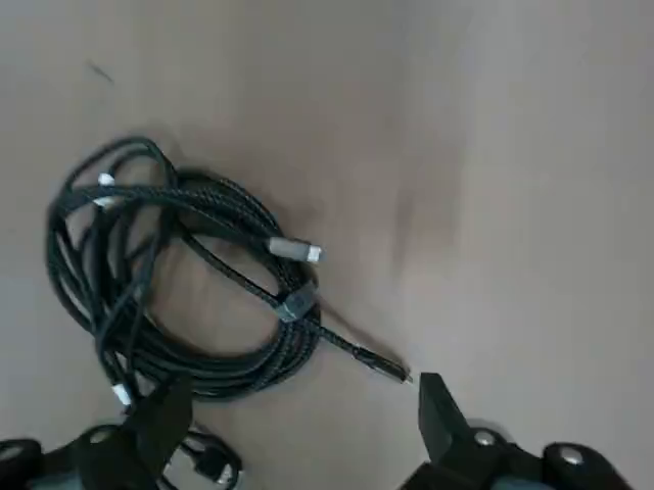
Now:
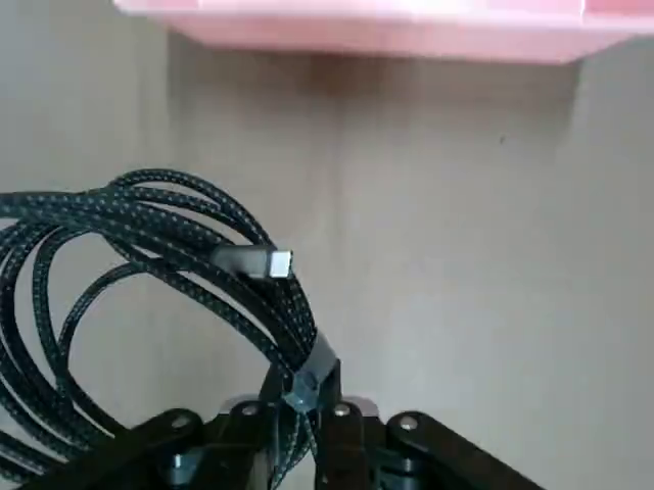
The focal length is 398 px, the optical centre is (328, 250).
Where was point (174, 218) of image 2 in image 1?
moved
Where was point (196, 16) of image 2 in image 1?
out of view
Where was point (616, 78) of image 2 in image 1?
out of view
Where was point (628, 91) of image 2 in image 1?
out of view
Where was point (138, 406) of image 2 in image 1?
hidden
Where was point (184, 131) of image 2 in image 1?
out of view
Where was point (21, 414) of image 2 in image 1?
moved
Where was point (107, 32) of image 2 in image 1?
out of view
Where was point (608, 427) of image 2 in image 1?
out of view
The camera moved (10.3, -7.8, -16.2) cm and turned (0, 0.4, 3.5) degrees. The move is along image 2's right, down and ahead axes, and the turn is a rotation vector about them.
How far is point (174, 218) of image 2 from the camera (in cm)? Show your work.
Same point in image 1: it moved, so can't triangulate
Estimated depth ≈ 13.5 cm
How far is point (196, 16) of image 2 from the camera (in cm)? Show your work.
Same point in image 1: out of view, so can't triangulate
Estimated depth ≈ 23.7 cm
